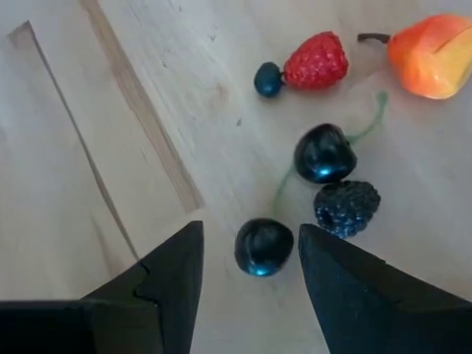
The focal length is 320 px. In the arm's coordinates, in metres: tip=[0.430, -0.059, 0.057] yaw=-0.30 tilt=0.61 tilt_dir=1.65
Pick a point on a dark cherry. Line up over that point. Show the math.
Dark cherry: pixel (265, 247)
Going straight down, the gripper lands at: (261, 237)
Error right in the image ≈ 0.001 m
Error up in the image ≈ -0.004 m
Image right, in the arm's axes = (cos(yaw), sin(yaw)) = (cos(-0.30), sin(-0.30)) = (0.955, -0.296)
Image up, in the arm's axes = (-sin(yaw), cos(yaw)) = (0.296, 0.955)
Move = error right · image right + error up · image up = 0.001 · (0.955, -0.296) + (-0.004) · (0.296, 0.955) = (0.000, -0.004) m
Target = tip + move = (0.430, -0.059) + (0.000, -0.004) = (0.430, -0.063) m
Length of the move = √(0.000² + (-0.004)²) = 0.004 m
Already lined up (within 0.02 m)? 0.004 < 0.02, so yes
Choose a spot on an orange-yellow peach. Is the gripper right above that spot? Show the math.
Orange-yellow peach: pixel (437, 55)
Going straight down, the gripper lands at: (261, 237)
Error right in the image ≈ 0.070 m
Error up in the image ≈ 0.066 m
Image right, in the arm's axes = (cos(yaw), sin(yaw)) = (cos(-0.30), sin(-0.30)) = (0.955, -0.296)
Image up, in the arm's axes = (-sin(yaw), cos(yaw)) = (0.296, 0.955)
Move = error right · image right + error up · image up = 0.070 · (0.955, -0.296) + 0.066 · (0.296, 0.955) = (0.086, 0.042) m
Target = tip + move = (0.430, -0.059) + (0.086, 0.042) = (0.516, -0.017) m
Length of the move = √(0.086² + 0.042²) = 0.096 m
Lined up (within 0.02 m)? 0.096 ≥ 0.02, so no
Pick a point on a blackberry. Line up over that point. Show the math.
Blackberry: pixel (347, 207)
Going straight down, the gripper lands at: (261, 237)
Error right in the image ≈ 0.034 m
Error up in the image ≈ 0.011 m
Image right, in the arm's axes = (cos(yaw), sin(yaw)) = (cos(-0.30), sin(-0.30)) = (0.955, -0.296)
Image up, in the arm's axes = (-sin(yaw), cos(yaw)) = (0.296, 0.955)
Move = error right · image right + error up · image up = 0.034 · (0.955, -0.296) + 0.011 · (0.296, 0.955) = (0.036, 0.000) m
Target = tip + move = (0.430, -0.059) + (0.036, 0.000) = (0.466, -0.059) m
Length of the move = √(0.036² + 0.000²) = 0.036 m
Already lined up (within 0.02 m)? 0.036 ≥ 0.02, so no
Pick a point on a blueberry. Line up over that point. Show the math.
Blueberry: pixel (268, 79)
Going straight down, the gripper lands at: (261, 237)
Error right in the image ≈ 0.005 m
Error up in the image ≈ 0.071 m
Image right, in the arm's axes = (cos(yaw), sin(yaw)) = (cos(-0.30), sin(-0.30)) = (0.955, -0.296)
Image up, in the arm's axes = (-sin(yaw), cos(yaw)) = (0.296, 0.955)
Move = error right · image right + error up · image up = 0.005 · (0.955, -0.296) + 0.071 · (0.296, 0.955) = (0.026, 0.066) m
Target = tip + move = (0.430, -0.059) + (0.026, 0.066) = (0.456, 0.007) m
Length of the move = √(0.026² + 0.066²) = 0.071 m
Already lined up (within 0.02 m)? 0.071 ≥ 0.02, so no
